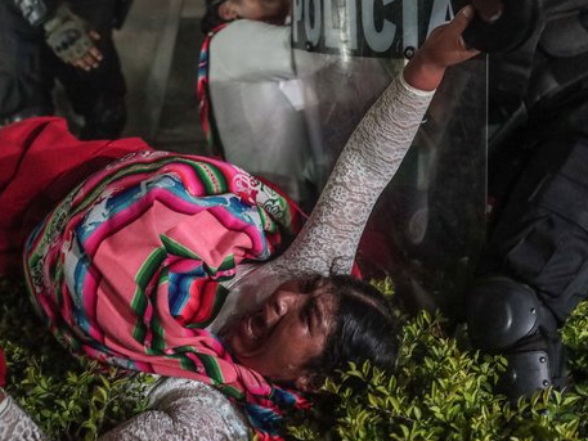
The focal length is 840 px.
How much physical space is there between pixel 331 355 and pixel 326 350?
0.02 m

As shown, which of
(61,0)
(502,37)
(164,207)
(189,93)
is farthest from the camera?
(189,93)

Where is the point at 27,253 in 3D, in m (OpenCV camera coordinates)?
(-0.77, 0.10, 2.46)

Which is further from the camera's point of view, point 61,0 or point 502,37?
point 61,0

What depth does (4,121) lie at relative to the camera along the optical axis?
4148mm

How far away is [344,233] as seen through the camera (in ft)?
7.42

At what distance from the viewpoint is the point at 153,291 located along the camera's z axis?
6.87 feet

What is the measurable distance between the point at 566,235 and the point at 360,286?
1.80 ft

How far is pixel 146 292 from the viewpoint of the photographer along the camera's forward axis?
2.11 metres

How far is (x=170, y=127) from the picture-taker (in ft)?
15.8

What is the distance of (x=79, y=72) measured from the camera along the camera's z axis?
4.01 meters

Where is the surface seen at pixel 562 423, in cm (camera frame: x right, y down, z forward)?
(56, 42, 175)

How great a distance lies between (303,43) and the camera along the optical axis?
9.46 feet

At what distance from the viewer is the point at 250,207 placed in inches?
92.6

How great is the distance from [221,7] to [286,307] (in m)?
1.98

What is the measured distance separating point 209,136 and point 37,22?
3.67ft

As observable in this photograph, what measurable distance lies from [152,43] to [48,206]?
176 centimetres

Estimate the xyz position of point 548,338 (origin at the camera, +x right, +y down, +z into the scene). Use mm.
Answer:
(652, 303, 2139)

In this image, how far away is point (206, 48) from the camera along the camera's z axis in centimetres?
324

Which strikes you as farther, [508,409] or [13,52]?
[13,52]

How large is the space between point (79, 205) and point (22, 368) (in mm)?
462

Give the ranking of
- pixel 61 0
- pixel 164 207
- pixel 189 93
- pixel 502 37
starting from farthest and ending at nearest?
pixel 189 93 > pixel 61 0 > pixel 164 207 > pixel 502 37

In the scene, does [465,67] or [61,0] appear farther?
[61,0]
